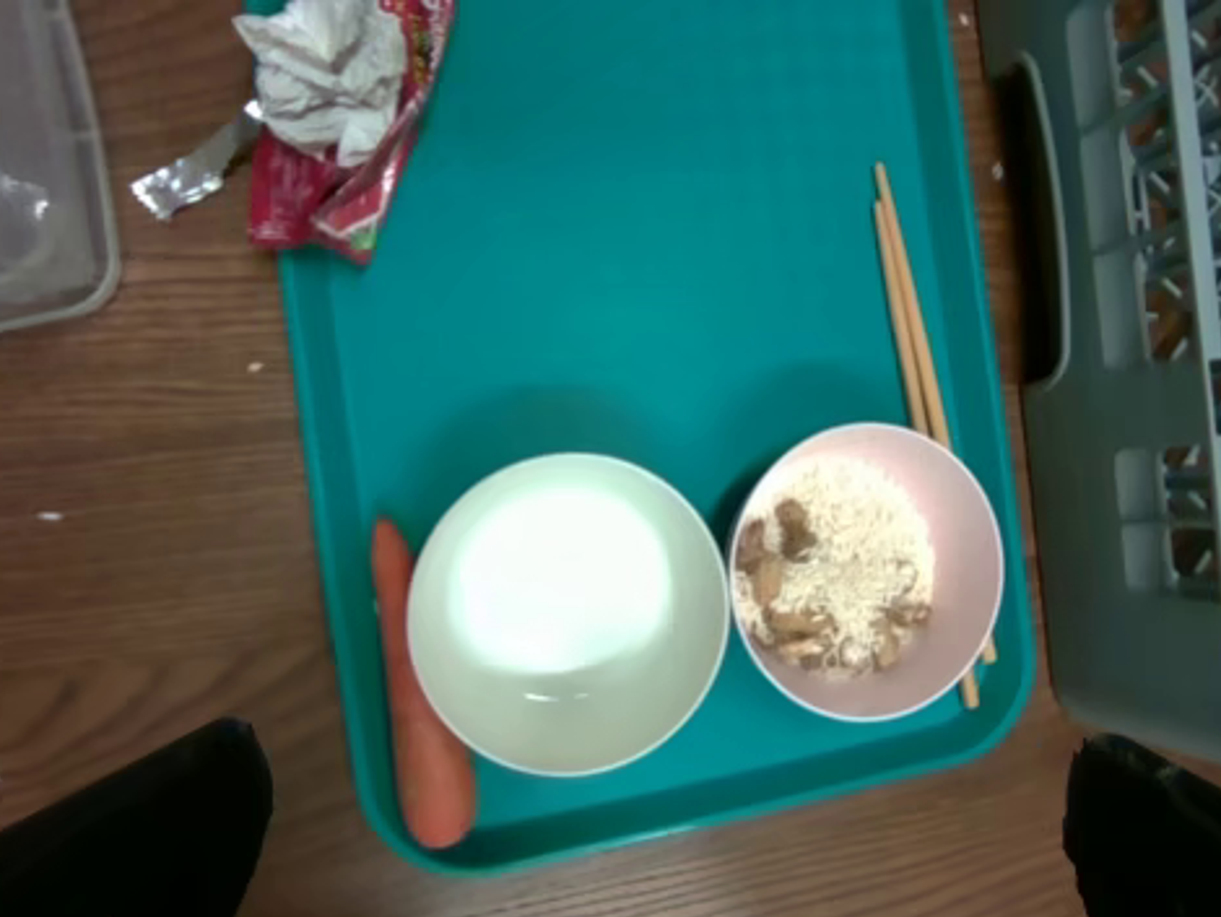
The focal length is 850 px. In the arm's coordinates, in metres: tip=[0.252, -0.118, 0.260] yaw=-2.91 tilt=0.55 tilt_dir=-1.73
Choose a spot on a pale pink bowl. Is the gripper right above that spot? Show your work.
Pale pink bowl: at (879, 697)
Going straight down, the gripper lands at: (522, 580)
Error right in the picture ≈ 0.147 m
Error up in the picture ≈ -0.048 m
Picture right, in the arm's axes = (cos(yaw), sin(yaw)) = (cos(-2.91), sin(-2.91)) = (-0.973, -0.230)
Picture up, in the arm's axes = (-sin(yaw), cos(yaw)) = (0.230, -0.973)
Move = error right · picture right + error up · picture up = 0.147 · (-0.973, -0.230) + (-0.048) · (0.230, -0.973) = (-0.154, 0.013) m
New position = tip + move = (0.252, -0.118) + (-0.154, 0.013) = (0.098, -0.105) m
Distance to move = √((-0.154)² + 0.013²) = 0.155 m
Lined up (within 0.02 m)? 0.155 ≥ 0.02, so no
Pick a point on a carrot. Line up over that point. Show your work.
Carrot: at (435, 757)
Going straight down, the gripper lands at: (522, 580)
Error right in the picture ≈ -0.033 m
Error up in the picture ≈ -0.066 m
Picture right, in the arm's axes = (cos(yaw), sin(yaw)) = (cos(-2.91), sin(-2.91)) = (-0.973, -0.230)
Picture up, in the arm's axes = (-sin(yaw), cos(yaw)) = (0.230, -0.973)
Move = error right · picture right + error up · picture up = -0.033 · (-0.973, -0.230) + (-0.066) · (0.230, -0.973) = (0.017, 0.072) m
New position = tip + move = (0.252, -0.118) + (0.017, 0.072) = (0.269, -0.046) m
Distance to move = √(0.017² + 0.072²) = 0.074 m
Lined up before moving (within 0.02 m)? 0.074 ≥ 0.02, so no
